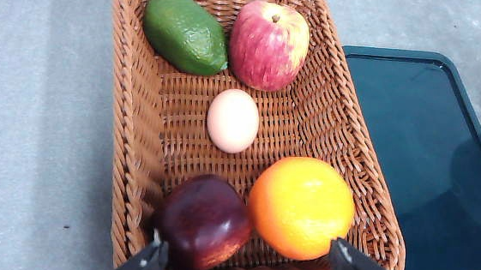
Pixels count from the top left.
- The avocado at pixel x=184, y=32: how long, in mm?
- 85 millimeters
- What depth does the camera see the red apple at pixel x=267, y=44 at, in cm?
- 31.9 centimeters
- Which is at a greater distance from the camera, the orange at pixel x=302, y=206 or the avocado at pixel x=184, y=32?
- the avocado
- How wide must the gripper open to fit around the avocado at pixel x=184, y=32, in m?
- 0.054 meters
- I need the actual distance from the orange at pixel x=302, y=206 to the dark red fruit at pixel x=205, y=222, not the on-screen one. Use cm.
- 6.7 centimeters
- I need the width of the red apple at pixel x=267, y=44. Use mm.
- 69 millimeters
